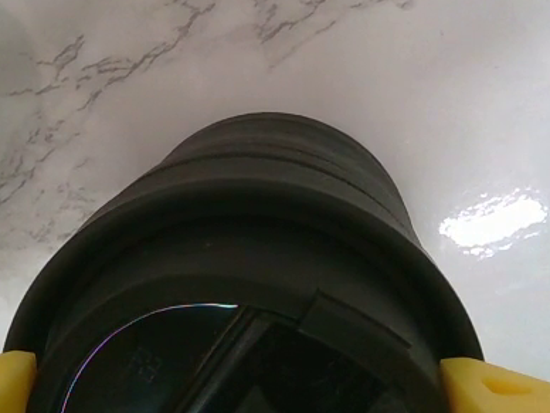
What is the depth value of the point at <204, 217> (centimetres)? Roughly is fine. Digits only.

9

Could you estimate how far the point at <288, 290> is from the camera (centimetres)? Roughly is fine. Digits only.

8

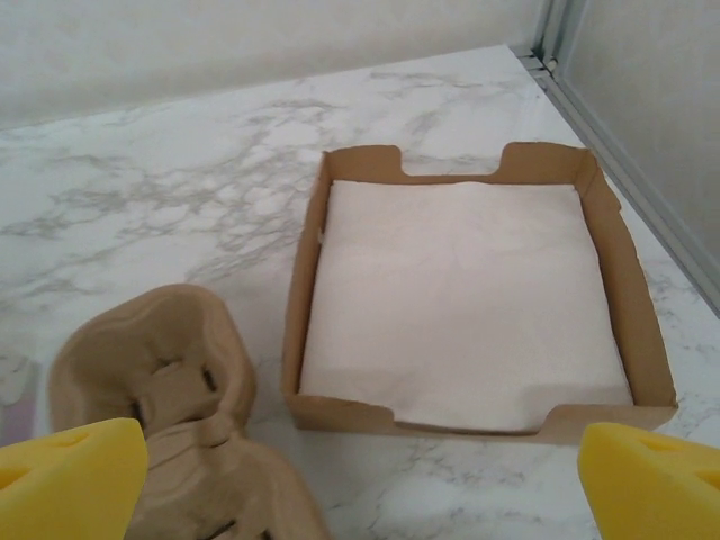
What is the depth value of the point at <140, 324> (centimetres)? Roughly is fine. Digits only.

27

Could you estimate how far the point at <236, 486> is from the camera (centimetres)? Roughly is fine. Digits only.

23

